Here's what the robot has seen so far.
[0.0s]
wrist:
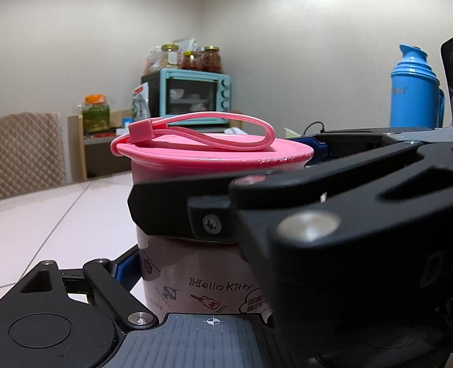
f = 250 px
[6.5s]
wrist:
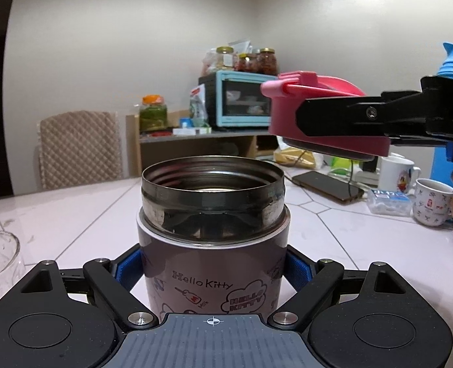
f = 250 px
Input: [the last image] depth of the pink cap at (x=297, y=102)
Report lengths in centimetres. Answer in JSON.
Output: {"answer_cm": 11.8}
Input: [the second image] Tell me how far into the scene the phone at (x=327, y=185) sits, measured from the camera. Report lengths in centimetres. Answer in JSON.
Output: {"answer_cm": 49.7}
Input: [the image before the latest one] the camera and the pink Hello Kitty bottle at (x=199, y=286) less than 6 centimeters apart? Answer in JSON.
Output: {"answer": false}
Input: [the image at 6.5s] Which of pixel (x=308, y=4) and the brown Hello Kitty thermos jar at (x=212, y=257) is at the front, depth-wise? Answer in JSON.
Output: {"answer": "brown Hello Kitty thermos jar at (x=212, y=257)"}
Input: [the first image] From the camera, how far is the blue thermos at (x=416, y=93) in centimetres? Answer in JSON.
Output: {"answer_cm": 36.5}
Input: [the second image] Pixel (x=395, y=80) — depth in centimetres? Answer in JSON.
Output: {"answer_cm": 77.7}
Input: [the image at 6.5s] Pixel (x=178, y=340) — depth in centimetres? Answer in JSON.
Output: {"answer_cm": 5.2}
